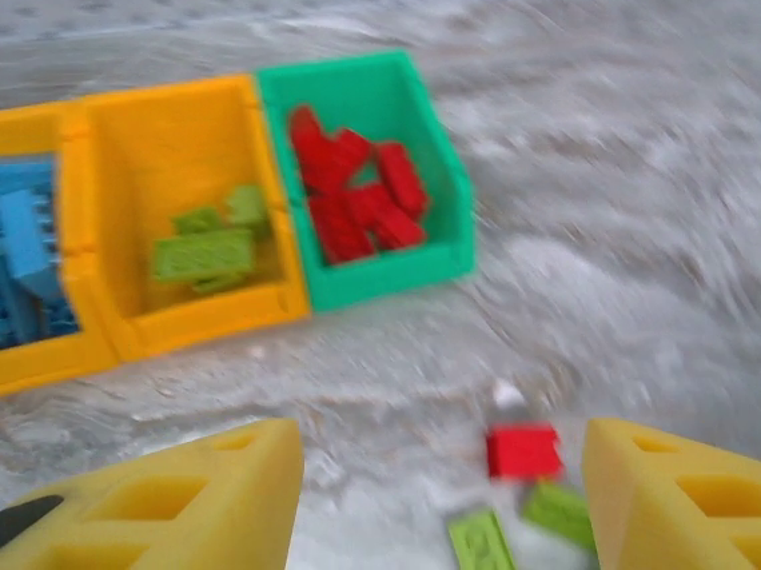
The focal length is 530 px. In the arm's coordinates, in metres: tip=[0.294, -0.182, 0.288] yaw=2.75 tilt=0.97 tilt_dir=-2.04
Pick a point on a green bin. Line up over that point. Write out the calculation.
Green bin: pixel (389, 279)
Where the gripper would land: (389, 521)
Offset right in the image ≈ -0.009 m
Offset up in the image ≈ 0.150 m
Image right, in the arm's axes = (cos(yaw), sin(yaw)) = (cos(2.75), sin(2.75)) = (-0.924, 0.382)
Image up, in the arm's axes = (-sin(yaw), cos(yaw)) = (-0.382, -0.924)
Move = offset right · image right + offset up · image up = -0.009 · (-0.924, 0.382) + 0.150 · (-0.382, -0.924) = (-0.049, -0.142) m
New position = tip + move = (0.294, -0.182) + (-0.049, -0.142) = (0.245, -0.324) m
Length of the move = √((-0.049)² + (-0.142)²) = 0.150 m
Lined up before moving (within 0.02 m)? 0.150 ≥ 0.02, so no
